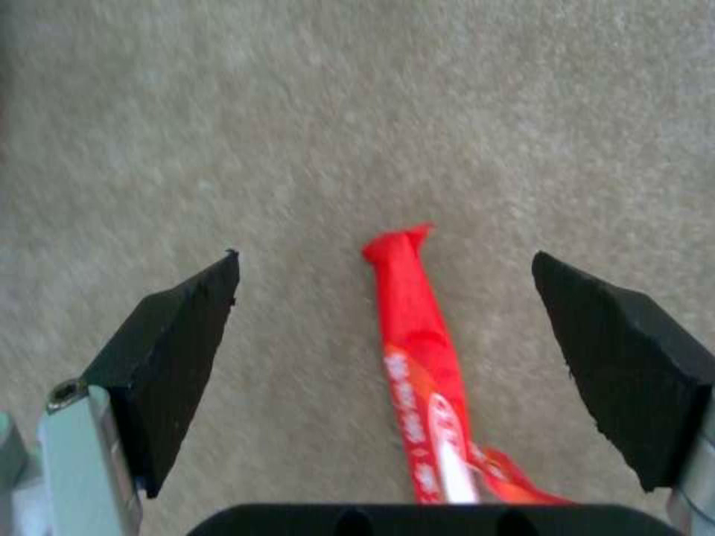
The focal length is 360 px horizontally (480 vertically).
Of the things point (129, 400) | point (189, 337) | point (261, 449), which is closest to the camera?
point (129, 400)

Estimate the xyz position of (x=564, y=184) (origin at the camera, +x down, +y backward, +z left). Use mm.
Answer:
(-47, -273, -155)

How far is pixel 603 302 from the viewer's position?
9.2 centimetres

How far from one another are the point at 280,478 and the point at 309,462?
0.062ft

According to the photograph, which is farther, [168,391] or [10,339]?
[10,339]

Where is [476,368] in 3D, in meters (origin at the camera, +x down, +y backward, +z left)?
(0.051, -0.244, -0.079)

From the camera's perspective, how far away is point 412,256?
0.25 metres

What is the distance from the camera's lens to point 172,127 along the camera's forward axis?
28.3 cm

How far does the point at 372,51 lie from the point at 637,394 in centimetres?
27.4

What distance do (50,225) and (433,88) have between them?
298 mm

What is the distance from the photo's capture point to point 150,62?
0.29m

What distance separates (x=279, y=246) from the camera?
0.26m

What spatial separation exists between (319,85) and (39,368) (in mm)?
246

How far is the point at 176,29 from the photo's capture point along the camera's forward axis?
30.3 cm

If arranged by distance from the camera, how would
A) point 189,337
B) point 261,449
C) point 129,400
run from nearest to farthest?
point 129,400 → point 189,337 → point 261,449

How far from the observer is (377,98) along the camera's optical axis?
11.41 inches

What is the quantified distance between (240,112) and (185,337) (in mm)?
231

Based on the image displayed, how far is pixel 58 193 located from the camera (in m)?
0.27

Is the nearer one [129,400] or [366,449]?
[129,400]

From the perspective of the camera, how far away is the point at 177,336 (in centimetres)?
8.7

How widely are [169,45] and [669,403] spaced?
0.35 m

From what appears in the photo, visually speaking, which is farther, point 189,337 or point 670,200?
point 670,200

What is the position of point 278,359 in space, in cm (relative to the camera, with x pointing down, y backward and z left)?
(4.6, -24.1, 5.4)
